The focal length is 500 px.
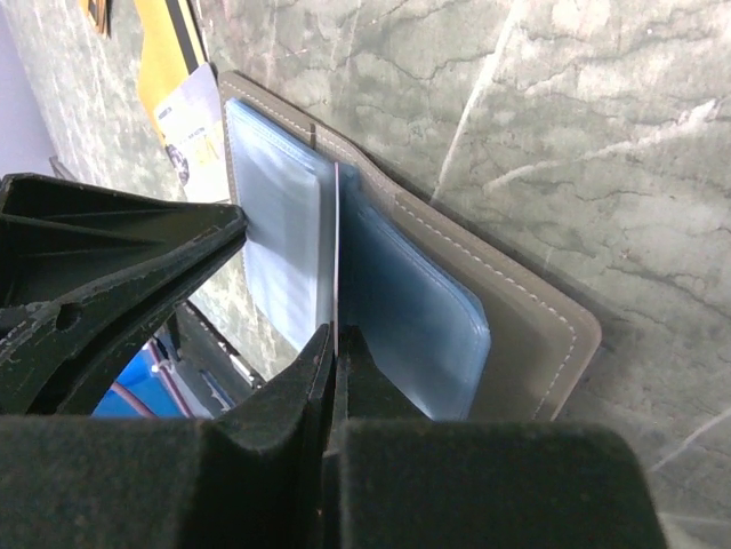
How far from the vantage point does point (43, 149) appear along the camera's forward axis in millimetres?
633

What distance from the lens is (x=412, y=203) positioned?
5.10 inches

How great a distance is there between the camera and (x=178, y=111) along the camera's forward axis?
0.23 metres

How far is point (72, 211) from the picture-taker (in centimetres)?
17.8

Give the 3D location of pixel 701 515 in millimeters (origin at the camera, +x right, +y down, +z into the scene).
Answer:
(70, 50, 103)

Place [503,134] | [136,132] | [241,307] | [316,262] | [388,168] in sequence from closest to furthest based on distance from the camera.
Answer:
[503,134] → [388,168] → [316,262] → [241,307] → [136,132]

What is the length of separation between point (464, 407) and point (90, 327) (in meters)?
0.11

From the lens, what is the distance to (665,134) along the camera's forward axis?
3.18 inches

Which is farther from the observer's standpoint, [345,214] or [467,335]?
[345,214]

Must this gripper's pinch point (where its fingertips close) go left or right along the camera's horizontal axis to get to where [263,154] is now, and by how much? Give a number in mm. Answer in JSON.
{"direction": "left", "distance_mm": 27}

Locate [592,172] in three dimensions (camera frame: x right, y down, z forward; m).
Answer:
(0.042, -0.019, 0.093)

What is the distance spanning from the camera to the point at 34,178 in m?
0.17

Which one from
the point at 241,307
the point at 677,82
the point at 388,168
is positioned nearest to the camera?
the point at 677,82

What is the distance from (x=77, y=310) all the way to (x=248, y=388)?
20.2 cm

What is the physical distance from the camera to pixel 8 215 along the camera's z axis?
0.15 metres

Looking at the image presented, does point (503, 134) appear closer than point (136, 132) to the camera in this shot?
Yes

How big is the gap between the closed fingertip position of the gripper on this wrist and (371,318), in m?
0.01

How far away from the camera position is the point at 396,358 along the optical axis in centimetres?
15.0

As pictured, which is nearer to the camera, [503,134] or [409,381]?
[503,134]

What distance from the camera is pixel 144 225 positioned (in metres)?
0.18

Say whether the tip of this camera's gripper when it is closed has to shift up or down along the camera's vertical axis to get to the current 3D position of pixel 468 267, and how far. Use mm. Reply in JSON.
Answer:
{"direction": "up", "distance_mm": 20}

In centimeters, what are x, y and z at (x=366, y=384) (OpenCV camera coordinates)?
(0.0, 2.1, 9.4)

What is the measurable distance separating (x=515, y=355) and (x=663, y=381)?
0.103 feet

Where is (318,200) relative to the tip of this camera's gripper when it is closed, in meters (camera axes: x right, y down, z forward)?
(-0.007, -0.040, 0.002)

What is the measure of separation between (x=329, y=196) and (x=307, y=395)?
0.07 meters

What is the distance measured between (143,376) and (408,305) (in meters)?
0.58

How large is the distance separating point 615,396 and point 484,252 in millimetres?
42
